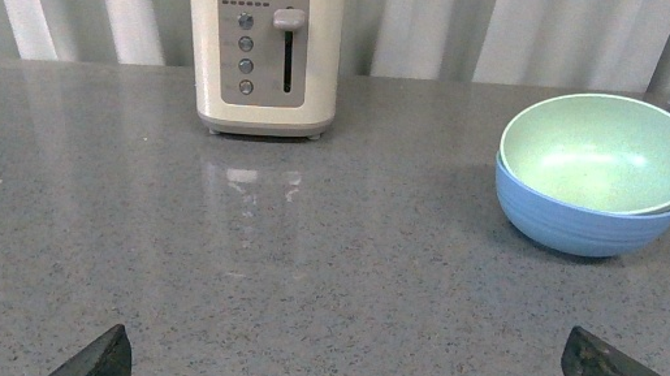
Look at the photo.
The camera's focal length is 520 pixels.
How far does the hand need to go straight ahead to be even with the blue bowl at pixel <561, 227>? -> About 9.0 in.
left or right of the gripper, the blue bowl at pixel <561, 227>? -> Should be right.
Robot, how far are your fingertips from the green bowl at pixel <593, 150>? -> Roughly 16.3 in.
